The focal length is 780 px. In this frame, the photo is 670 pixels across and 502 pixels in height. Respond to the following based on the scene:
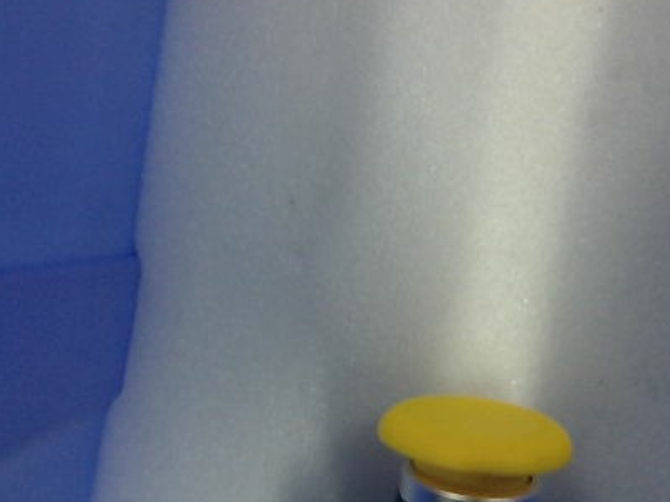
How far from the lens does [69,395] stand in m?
0.149

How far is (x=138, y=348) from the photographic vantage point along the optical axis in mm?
180

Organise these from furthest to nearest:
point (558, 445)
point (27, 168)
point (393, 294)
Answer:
1. point (393, 294)
2. point (558, 445)
3. point (27, 168)

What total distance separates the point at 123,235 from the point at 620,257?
11.1 cm

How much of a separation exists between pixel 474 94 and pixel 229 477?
0.104m

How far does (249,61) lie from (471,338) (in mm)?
80

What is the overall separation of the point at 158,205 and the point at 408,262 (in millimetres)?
59

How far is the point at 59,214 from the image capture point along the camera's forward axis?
0.449 ft

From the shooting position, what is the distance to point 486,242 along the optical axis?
175 millimetres

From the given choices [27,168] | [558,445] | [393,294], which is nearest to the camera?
[27,168]

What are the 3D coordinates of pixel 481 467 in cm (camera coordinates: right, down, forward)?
(2.8, 4.1, 14.5)

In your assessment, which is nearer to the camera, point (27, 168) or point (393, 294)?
point (27, 168)

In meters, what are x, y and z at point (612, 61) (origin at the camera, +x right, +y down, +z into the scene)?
(0.061, -0.042, 0.173)

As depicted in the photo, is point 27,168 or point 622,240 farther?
point 622,240

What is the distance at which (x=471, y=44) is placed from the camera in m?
0.175

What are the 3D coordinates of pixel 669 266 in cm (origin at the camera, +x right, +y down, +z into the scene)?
(7.5, 0.3, 17.3)

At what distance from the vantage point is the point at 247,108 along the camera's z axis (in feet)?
0.583

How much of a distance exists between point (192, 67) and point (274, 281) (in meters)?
0.051

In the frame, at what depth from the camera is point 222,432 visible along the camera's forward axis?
0.589 ft

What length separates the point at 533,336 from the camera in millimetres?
175

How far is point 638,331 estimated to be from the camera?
17.3 cm

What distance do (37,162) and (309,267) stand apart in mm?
69
